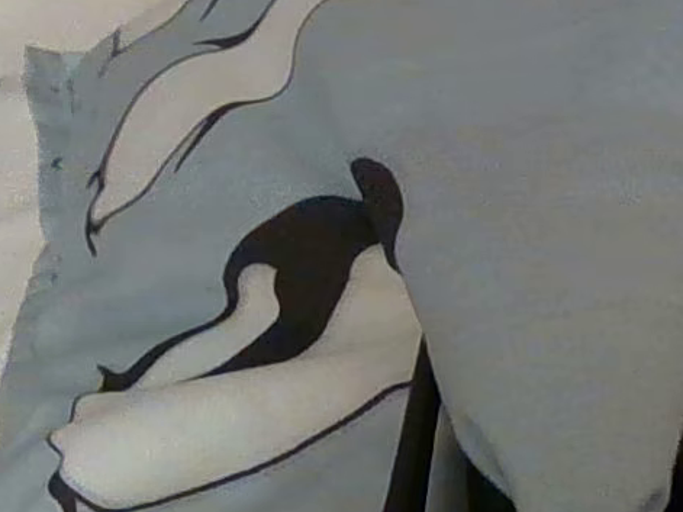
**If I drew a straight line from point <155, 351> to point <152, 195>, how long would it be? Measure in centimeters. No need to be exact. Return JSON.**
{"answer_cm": 5}

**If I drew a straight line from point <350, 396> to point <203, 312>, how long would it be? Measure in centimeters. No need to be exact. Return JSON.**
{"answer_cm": 5}

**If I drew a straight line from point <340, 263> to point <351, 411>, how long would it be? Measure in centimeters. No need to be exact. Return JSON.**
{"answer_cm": 3}

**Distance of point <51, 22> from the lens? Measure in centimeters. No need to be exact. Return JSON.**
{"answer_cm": 94}

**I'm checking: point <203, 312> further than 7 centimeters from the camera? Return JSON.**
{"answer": true}

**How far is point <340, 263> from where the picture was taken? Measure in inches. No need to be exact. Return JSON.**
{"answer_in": 7}

